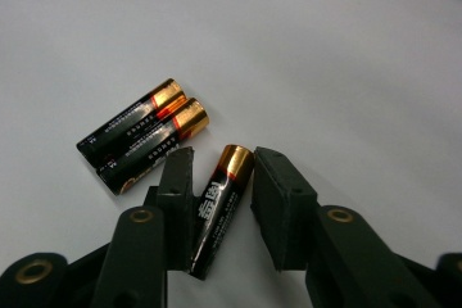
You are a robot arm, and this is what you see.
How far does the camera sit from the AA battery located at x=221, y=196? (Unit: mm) ~105 mm
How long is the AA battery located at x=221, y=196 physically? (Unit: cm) ~4.8 cm
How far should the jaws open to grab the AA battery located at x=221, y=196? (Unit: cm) ~1.4 cm
